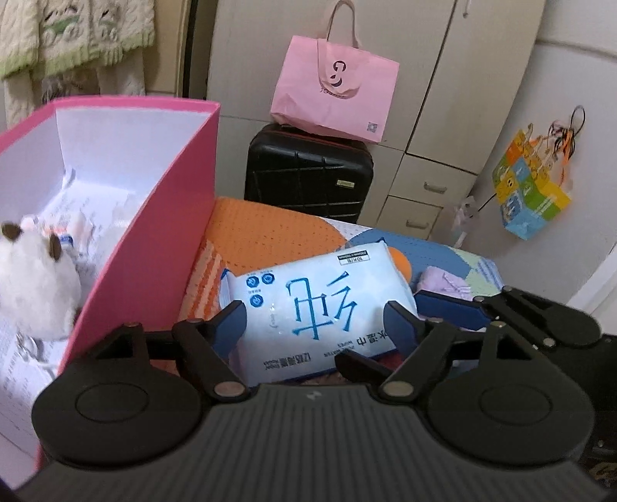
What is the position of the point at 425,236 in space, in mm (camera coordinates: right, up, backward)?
(503, 10, -1201)

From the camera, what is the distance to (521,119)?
0.752 m

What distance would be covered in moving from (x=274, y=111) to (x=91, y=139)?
562mm

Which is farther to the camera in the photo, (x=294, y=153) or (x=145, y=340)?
(x=294, y=153)

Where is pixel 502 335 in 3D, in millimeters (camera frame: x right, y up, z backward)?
(66, -34, -80)

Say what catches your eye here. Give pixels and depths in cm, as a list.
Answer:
- patchwork cover (270, 236): 27.4 cm
- pink box (154, 232): 12.7 cm
- pink tote bag (332, 85): 69.6 cm

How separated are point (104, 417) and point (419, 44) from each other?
973mm

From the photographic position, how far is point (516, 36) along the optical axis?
1.960 feet

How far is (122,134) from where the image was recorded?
0.221 m

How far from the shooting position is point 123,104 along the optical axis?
20.4 cm

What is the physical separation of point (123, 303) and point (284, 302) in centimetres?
9.3

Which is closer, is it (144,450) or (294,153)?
(144,450)

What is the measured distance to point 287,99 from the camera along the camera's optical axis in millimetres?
705

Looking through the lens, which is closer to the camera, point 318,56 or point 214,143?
point 214,143

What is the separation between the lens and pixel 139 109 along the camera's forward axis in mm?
208

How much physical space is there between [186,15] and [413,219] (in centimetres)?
119.4

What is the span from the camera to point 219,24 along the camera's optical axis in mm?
658

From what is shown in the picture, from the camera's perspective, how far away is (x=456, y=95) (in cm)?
78.7
